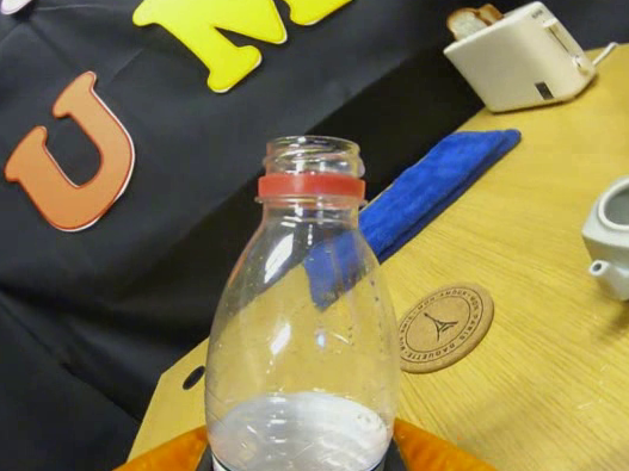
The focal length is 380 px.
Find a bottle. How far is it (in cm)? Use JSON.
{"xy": [301, 370], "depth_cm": 9.0}
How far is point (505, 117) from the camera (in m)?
0.492
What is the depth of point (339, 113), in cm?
55.9
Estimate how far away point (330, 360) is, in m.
0.091
